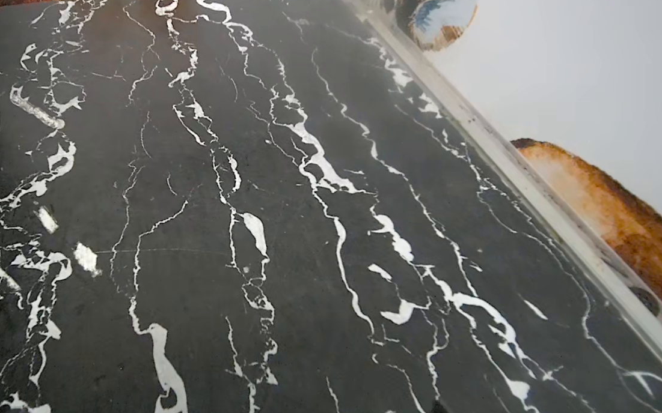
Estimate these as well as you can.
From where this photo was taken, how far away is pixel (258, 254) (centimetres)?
19.9 centimetres
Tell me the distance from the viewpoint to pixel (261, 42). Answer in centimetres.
31.6 centimetres
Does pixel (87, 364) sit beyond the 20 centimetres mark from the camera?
no
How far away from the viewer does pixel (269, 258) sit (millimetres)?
199 millimetres
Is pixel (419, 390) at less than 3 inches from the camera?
no
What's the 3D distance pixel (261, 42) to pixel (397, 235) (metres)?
0.186 metres
